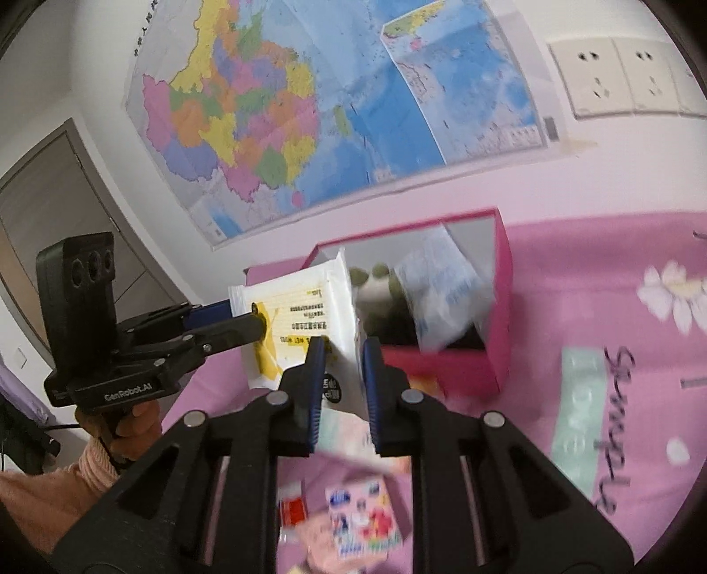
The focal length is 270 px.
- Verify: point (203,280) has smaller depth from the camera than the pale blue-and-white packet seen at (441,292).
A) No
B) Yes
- A)
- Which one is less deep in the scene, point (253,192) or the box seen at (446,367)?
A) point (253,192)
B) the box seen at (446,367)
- B)
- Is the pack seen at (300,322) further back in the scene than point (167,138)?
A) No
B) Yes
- A)
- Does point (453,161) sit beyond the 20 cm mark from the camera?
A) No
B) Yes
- B)
